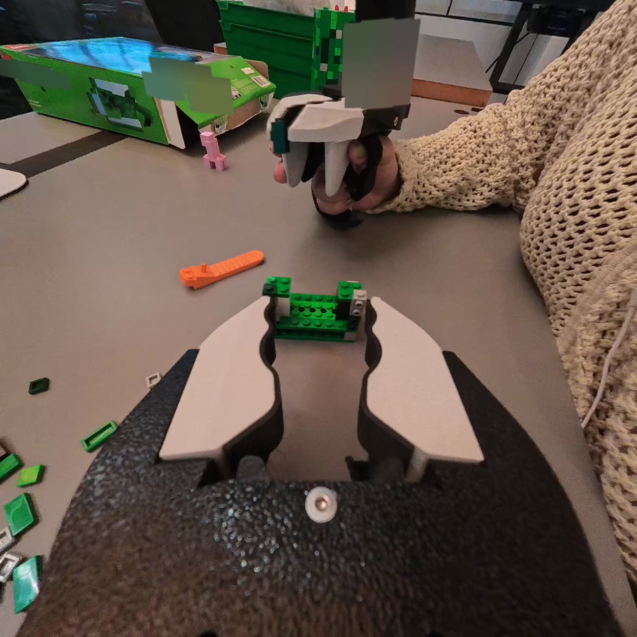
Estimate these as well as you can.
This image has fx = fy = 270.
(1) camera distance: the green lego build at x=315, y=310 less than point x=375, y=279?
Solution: Yep.
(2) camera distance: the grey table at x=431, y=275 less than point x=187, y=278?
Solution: Nope.
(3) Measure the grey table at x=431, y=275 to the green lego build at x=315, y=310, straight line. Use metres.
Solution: 0.129 m.
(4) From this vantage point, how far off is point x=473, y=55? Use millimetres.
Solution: 1043 mm.
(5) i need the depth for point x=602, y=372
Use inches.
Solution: 6.3 in.
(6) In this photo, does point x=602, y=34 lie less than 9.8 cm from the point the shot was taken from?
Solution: Nope.
